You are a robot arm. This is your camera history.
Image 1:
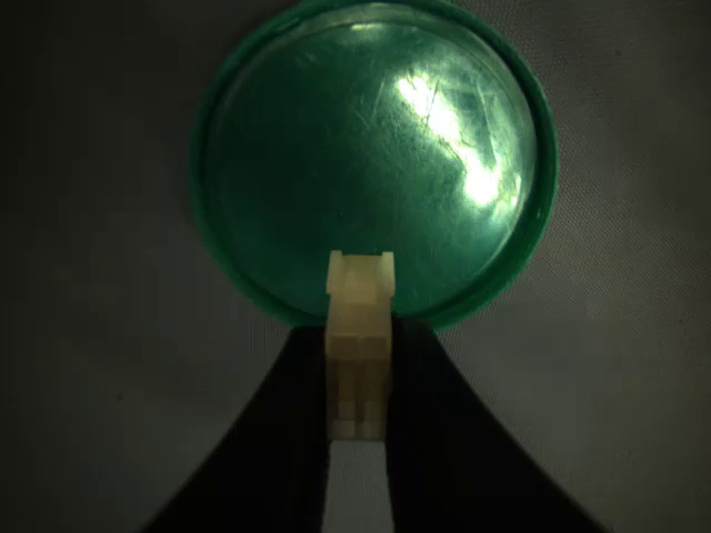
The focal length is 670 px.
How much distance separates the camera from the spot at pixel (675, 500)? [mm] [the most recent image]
Looks like 235 mm.
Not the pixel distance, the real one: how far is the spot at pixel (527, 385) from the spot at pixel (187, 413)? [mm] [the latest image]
Looks like 109 mm.
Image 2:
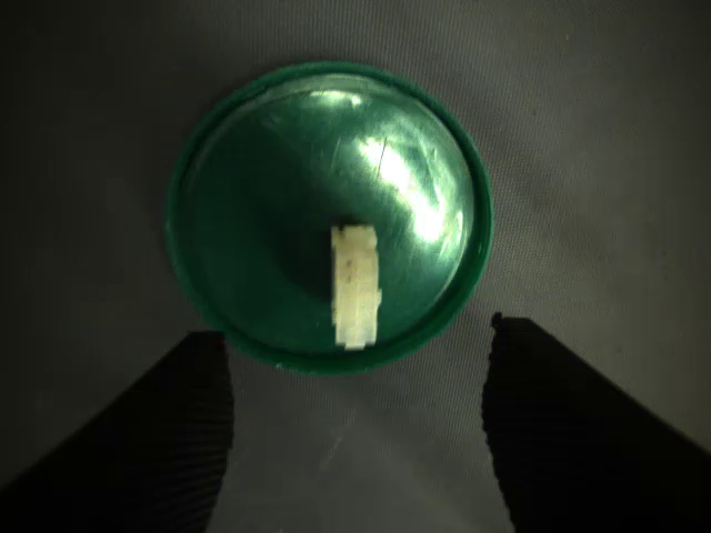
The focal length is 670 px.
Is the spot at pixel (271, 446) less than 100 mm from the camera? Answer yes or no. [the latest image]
no
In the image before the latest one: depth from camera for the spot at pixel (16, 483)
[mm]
I'd say 228 mm.
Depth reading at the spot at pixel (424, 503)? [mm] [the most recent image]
230 mm, roughly.
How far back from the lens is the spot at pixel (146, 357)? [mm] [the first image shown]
Around 208 mm.
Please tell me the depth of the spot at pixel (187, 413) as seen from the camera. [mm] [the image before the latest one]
Close to 217 mm.
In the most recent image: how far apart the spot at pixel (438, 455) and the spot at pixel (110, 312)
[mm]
I'd say 112 mm.
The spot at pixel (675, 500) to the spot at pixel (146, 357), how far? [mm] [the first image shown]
I get 184 mm.
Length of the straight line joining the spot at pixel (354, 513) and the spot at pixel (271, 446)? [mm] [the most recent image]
Somewhere around 40 mm.
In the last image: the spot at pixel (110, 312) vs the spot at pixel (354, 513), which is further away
Probably the spot at pixel (354, 513).
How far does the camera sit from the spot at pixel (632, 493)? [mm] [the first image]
It's 234 mm away.
